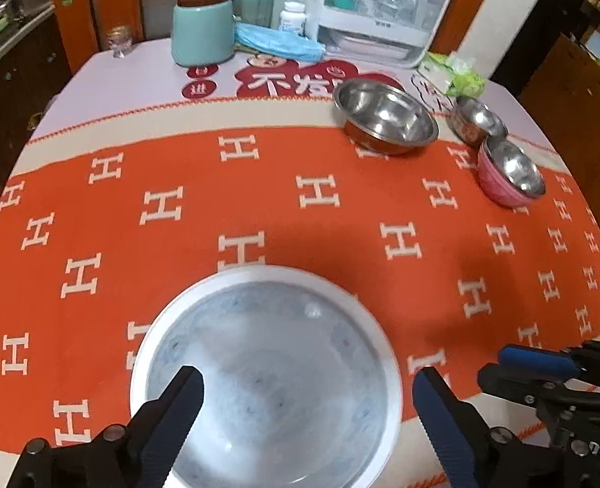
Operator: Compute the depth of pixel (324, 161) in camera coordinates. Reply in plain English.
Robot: Approximately 37.5 cm.
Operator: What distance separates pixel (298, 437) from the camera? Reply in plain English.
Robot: Depth: 20.4 cm.
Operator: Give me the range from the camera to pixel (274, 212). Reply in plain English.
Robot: I'd estimate 32.4 cm.
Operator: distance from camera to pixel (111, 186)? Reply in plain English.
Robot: Depth: 31.4 cm.
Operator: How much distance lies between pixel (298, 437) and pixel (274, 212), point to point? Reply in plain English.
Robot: It comes to 22.0 cm.
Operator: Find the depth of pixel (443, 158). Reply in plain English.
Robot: Its depth is about 42.7 cm.
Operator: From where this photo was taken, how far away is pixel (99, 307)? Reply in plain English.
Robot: It's roughly 24.3 cm from the lens.
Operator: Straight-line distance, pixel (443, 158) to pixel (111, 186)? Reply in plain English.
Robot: Just about 46.1 cm.
